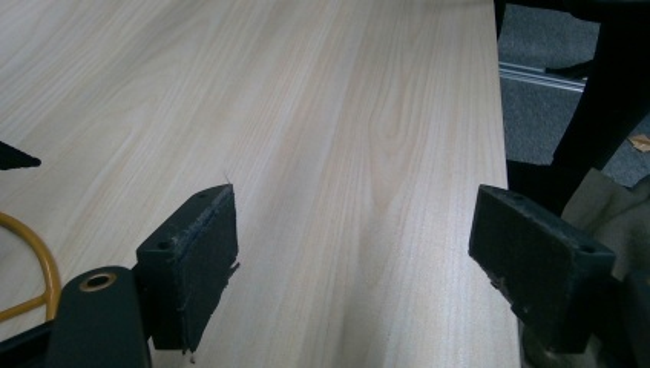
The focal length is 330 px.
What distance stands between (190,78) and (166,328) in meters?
0.205

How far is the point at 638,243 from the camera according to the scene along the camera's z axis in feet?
0.777

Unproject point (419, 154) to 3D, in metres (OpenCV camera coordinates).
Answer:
(0.059, -0.018, 0.204)

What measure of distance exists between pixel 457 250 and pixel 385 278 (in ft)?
0.136

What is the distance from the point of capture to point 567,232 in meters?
0.070

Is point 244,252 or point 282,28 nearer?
point 244,252

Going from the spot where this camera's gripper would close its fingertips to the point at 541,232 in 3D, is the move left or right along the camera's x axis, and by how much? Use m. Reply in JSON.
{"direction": "right", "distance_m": 0.037}

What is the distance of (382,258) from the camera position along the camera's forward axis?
166 mm

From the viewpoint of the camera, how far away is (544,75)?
3.980 feet

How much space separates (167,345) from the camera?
0.229ft

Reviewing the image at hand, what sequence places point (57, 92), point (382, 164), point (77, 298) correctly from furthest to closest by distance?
point (57, 92)
point (382, 164)
point (77, 298)

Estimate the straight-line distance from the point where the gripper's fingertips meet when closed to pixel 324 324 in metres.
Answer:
0.068

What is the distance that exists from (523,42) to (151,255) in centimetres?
162.8

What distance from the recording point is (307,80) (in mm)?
237

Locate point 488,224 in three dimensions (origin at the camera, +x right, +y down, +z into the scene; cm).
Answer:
(4.4, 1.1, 8.9)

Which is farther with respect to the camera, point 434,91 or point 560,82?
point 560,82

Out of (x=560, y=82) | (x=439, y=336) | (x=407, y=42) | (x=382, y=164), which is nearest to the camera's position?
(x=439, y=336)

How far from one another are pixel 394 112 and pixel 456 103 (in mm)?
45

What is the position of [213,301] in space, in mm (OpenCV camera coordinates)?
(-27, 29, 82)

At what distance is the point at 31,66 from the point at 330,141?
0.738 ft

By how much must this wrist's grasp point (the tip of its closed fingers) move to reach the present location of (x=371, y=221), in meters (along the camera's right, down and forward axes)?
(0.015, 0.014, 0.065)

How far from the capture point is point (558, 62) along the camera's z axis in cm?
126.5

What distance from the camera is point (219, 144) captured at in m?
0.203

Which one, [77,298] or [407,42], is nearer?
[77,298]

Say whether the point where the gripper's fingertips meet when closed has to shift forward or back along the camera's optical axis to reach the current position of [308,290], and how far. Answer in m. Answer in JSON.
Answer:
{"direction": "forward", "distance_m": 0.044}

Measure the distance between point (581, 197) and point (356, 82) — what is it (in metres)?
0.217

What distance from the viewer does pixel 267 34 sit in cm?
26.6
